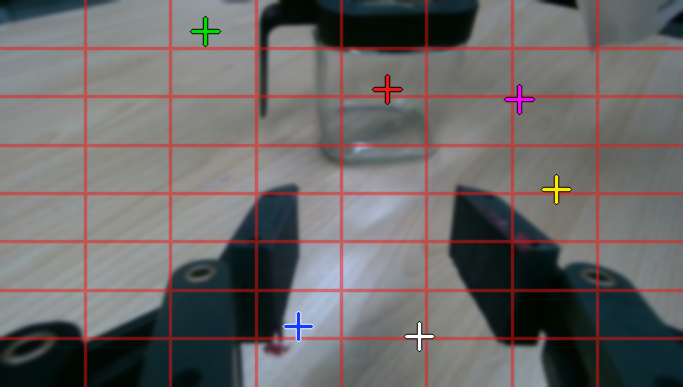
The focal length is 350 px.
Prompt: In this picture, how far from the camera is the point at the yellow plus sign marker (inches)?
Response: roughly 7.4in

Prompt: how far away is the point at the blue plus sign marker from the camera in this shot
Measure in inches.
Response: roughly 5.2in

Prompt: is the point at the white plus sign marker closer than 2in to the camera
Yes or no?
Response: no

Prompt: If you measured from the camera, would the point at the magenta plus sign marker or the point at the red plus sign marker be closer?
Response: the point at the red plus sign marker

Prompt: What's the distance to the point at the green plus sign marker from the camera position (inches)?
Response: roughly 13.5in

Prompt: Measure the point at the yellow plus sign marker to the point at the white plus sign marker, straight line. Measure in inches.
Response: roughly 4.7in

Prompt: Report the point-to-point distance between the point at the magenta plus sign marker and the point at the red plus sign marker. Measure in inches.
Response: roughly 5.6in

